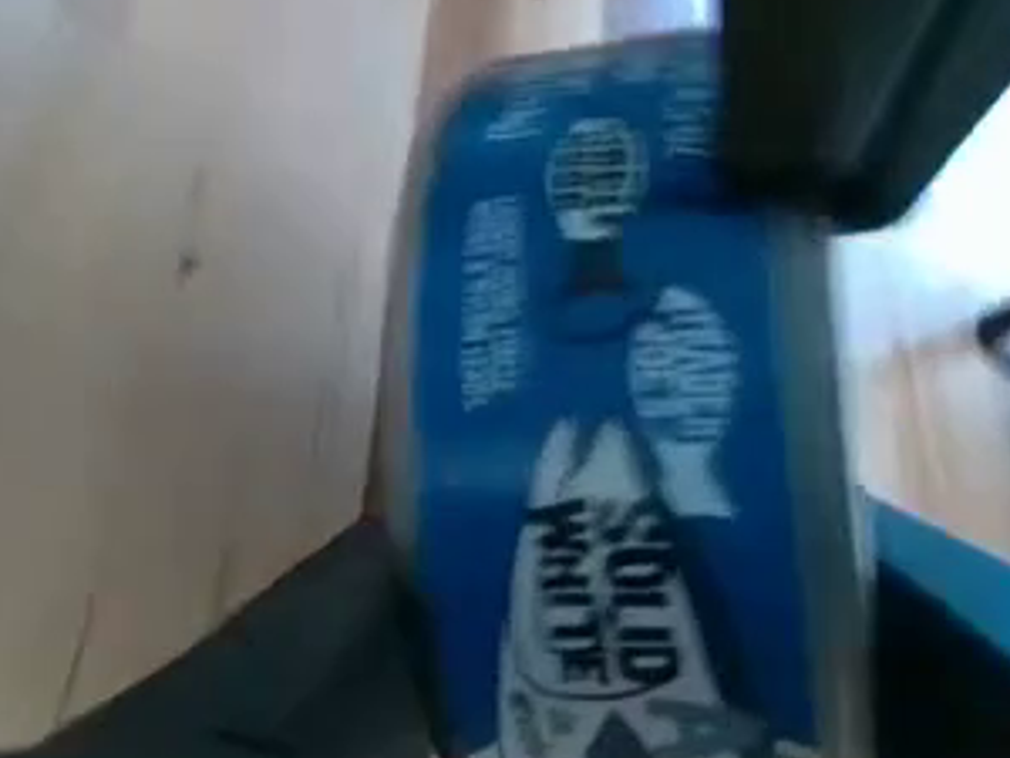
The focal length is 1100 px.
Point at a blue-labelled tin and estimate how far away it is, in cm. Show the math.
Position in the image: (617, 436)
Edges: (394, 500), (844, 442)
Size in the image = sqrt((844 - 394)^2 + (500 - 442)^2) = 454 px
Physical size: about 3.3 cm
Depth = focal length * physical size / size in the image = 1100 * 3.3 / 454 = 8.0 cm
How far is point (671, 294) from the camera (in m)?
0.076
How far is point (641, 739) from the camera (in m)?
0.078
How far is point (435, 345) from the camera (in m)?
0.082
